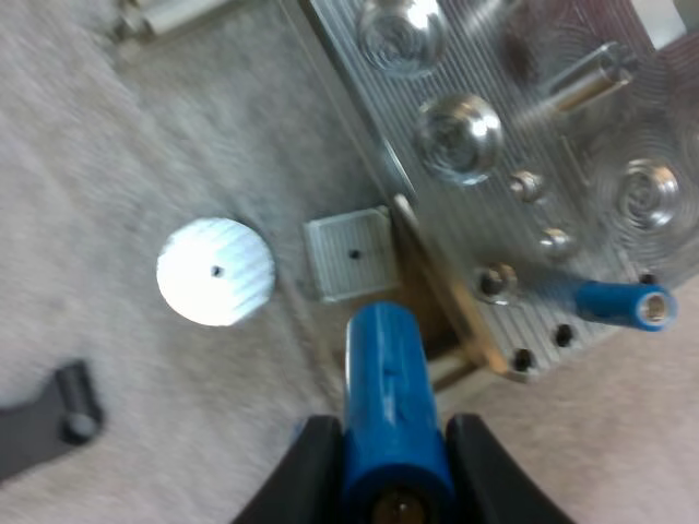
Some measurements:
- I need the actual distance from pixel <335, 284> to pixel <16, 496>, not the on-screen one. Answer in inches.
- Somewhere around 7.1 in.
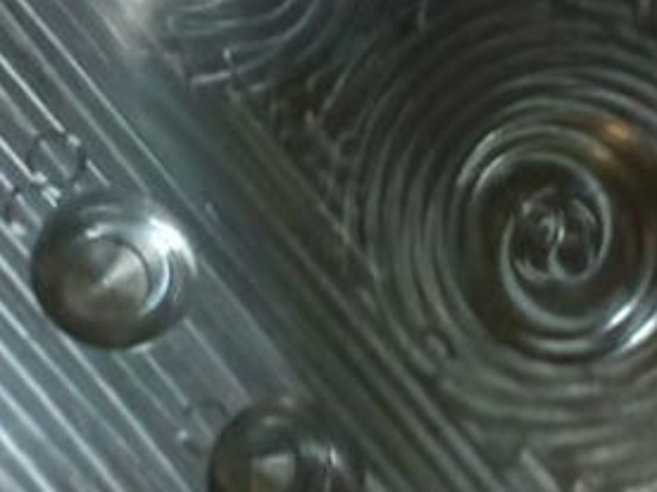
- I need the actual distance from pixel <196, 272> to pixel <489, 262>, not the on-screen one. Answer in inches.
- Somewhere around 1.4 in.
